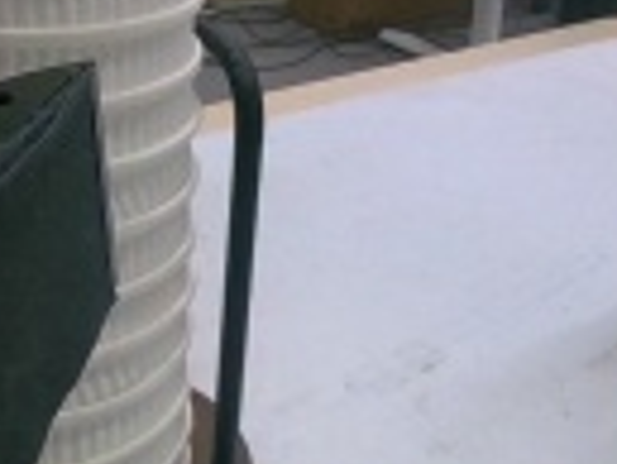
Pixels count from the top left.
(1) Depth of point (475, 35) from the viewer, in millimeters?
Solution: Point (475, 35) sits about 2477 mm away.
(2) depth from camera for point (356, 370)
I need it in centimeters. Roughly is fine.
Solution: I'd estimate 36 cm.
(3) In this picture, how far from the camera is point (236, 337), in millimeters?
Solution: About 266 mm from the camera.
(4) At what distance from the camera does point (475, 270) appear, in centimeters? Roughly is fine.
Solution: It's roughly 42 cm from the lens.
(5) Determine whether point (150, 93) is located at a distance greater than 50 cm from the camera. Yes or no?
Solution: no
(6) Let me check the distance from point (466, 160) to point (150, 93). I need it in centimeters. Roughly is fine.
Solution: Somewhere around 32 cm.
